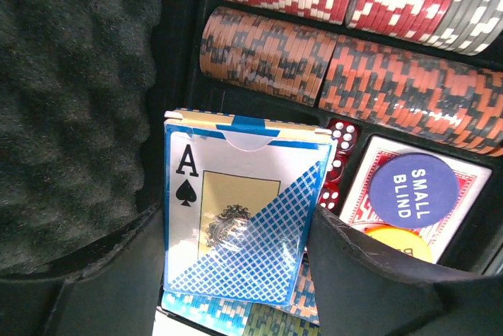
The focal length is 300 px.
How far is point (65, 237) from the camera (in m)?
0.171
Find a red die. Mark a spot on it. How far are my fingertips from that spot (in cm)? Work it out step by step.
Where the fingertips would meet: pixel (237, 207), depth ≈ 14.9 cm
Red die: pixel (343, 129), depth ≈ 17.9 cm
Ahead = object depth - fingertip depth = 17.9 - 14.9 = 3.0 cm
Right of the fingertips ≈ 6.2 cm
Down from the fingertips ≈ -4.2 cm
Total distance = √(ahead² + right² + down²) = √(3.0² + 6.2² + (-4.2)²) = 8.1 cm
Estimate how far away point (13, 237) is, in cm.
14.3
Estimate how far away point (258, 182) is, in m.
0.122
